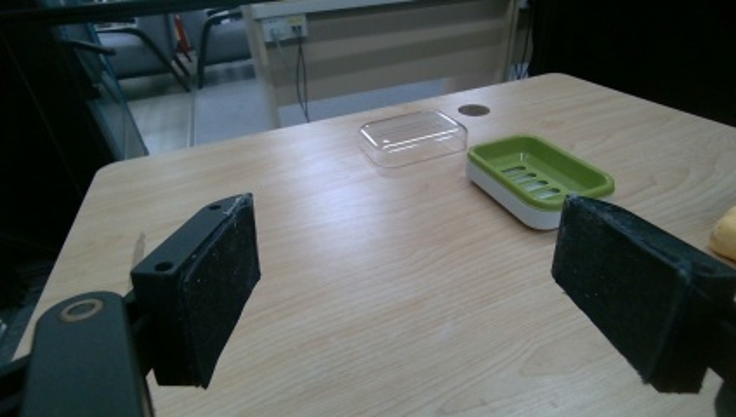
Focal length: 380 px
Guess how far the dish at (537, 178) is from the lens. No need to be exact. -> 0.39 m
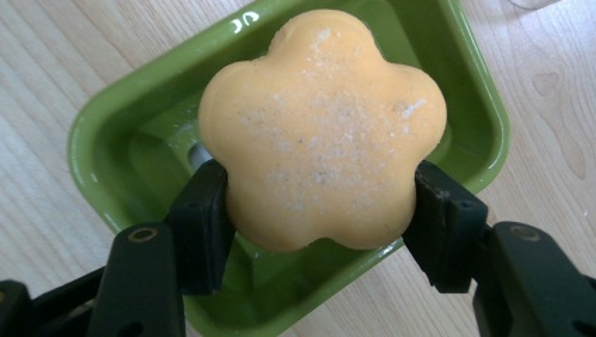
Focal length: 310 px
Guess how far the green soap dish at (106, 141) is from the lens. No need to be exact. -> 0.08 m
